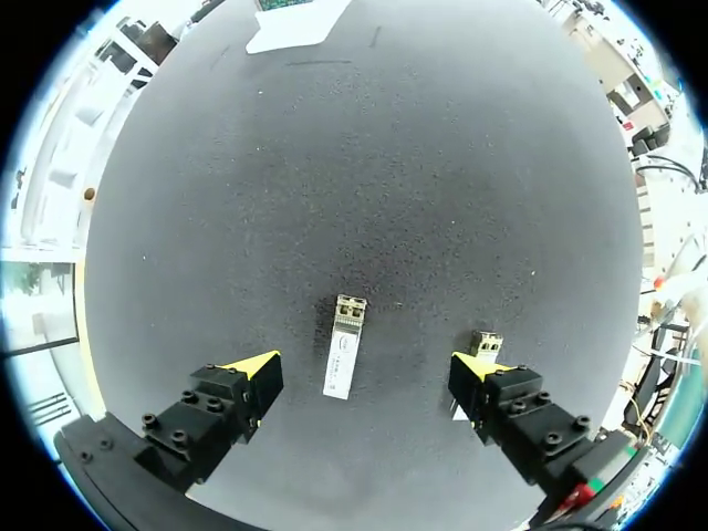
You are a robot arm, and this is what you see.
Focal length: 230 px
- need width of the optical module
- 1.5 cm.
- Say the depth of the optical module.
(a) 23.9 cm
(b) 5.4 cm
(c) 11.4 cm
- (c) 11.4 cm
